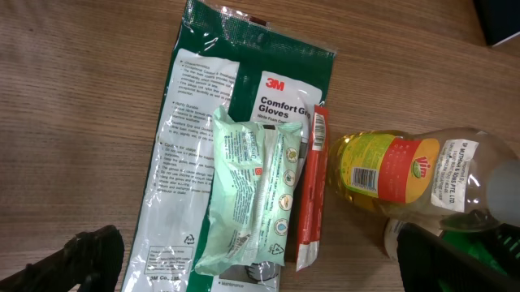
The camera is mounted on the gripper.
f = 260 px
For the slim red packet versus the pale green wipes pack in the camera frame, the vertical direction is down.
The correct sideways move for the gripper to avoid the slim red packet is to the left.
